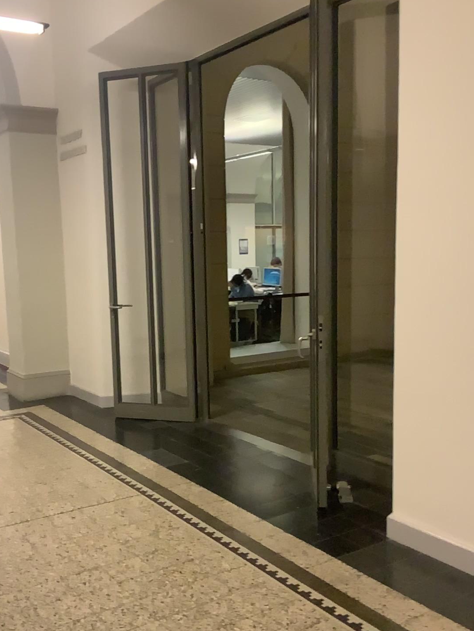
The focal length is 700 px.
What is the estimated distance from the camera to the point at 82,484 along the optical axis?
4.52 metres

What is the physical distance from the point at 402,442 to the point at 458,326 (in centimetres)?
68

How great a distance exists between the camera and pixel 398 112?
3.46 metres

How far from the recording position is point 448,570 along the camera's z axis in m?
3.30

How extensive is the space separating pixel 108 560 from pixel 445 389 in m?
1.85

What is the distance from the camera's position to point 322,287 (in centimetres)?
479

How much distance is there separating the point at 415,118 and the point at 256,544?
7.42 ft

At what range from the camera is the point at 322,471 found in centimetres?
472

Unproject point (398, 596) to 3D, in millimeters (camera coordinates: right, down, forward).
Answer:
(709, 1235, 3056)

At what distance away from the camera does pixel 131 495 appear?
4.36m

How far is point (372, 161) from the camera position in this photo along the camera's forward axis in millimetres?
4905

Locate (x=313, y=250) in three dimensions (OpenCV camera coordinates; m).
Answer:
(0.52, -0.44, 4.84)

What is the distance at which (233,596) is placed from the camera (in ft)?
10.1

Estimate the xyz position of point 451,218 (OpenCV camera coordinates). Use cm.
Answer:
(100, -45, 330)

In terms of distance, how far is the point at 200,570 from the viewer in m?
3.32
